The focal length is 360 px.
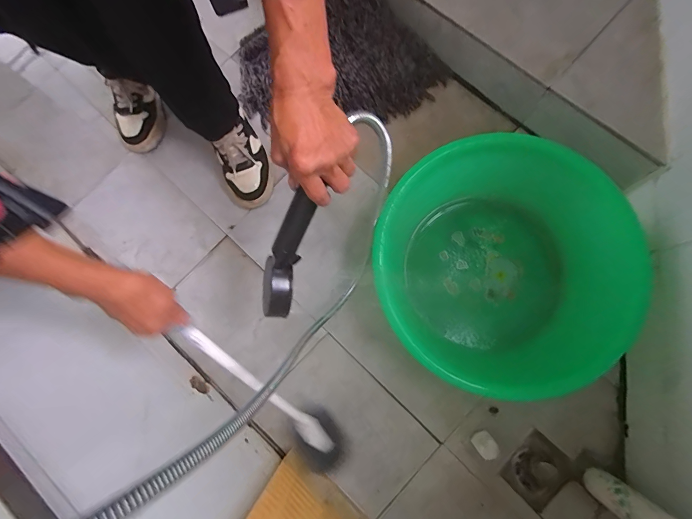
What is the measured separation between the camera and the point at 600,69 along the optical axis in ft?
2.247

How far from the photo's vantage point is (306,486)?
1.951ft

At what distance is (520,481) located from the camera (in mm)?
679

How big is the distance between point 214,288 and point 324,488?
43.4 cm

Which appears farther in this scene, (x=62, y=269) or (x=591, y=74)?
(x=591, y=74)

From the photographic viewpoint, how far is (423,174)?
69.2cm

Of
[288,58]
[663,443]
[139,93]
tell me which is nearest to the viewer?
[288,58]

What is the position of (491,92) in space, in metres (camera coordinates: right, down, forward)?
(0.319, -0.366, 0.785)

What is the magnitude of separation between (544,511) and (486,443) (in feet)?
0.550

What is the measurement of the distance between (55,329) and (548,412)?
841mm

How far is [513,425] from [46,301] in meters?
0.824

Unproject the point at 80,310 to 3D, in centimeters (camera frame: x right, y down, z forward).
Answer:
(-42.6, 8.1, 57.2)

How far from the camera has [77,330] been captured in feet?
1.740

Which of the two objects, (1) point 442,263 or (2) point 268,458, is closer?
(2) point 268,458

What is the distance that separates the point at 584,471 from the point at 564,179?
54.3 cm

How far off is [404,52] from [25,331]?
0.838m

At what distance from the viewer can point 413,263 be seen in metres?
0.735

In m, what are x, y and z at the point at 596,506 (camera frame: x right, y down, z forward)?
(0.456, 0.450, 0.652)

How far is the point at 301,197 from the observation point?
41.6 cm

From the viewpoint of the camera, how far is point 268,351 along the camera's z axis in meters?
0.733

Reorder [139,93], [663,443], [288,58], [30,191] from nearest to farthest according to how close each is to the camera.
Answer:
[288,58] < [30,191] < [663,443] < [139,93]

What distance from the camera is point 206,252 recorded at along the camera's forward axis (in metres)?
0.758

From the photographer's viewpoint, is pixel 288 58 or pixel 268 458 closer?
pixel 288 58
